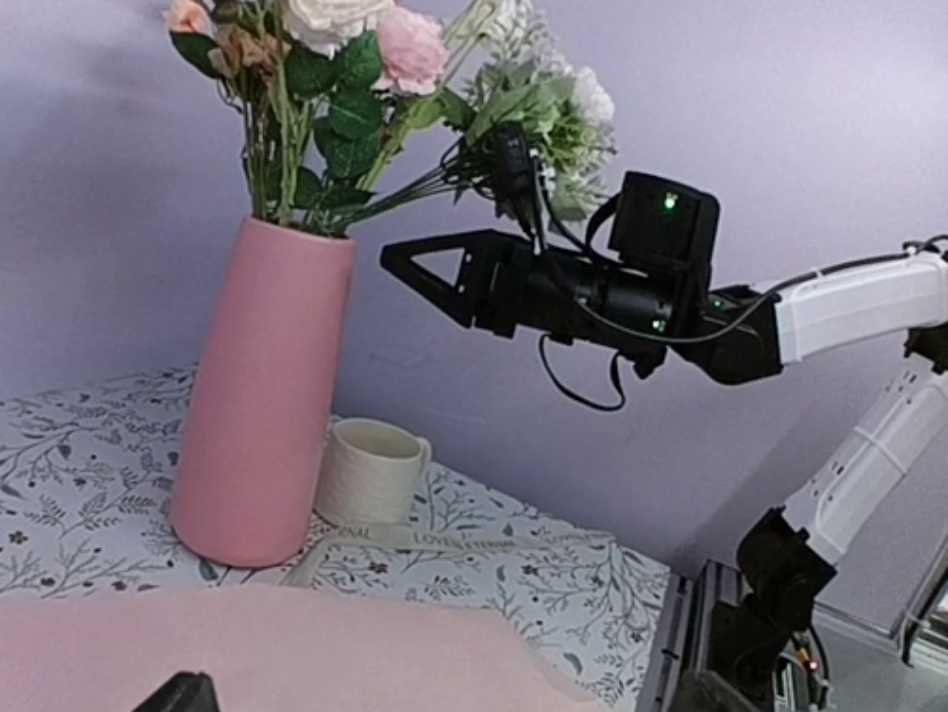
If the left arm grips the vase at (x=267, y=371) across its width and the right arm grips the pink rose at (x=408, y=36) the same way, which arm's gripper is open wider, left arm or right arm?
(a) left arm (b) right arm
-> a
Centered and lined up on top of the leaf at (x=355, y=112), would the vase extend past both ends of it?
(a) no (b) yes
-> b
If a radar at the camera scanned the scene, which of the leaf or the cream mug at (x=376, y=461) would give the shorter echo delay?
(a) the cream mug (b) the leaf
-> b
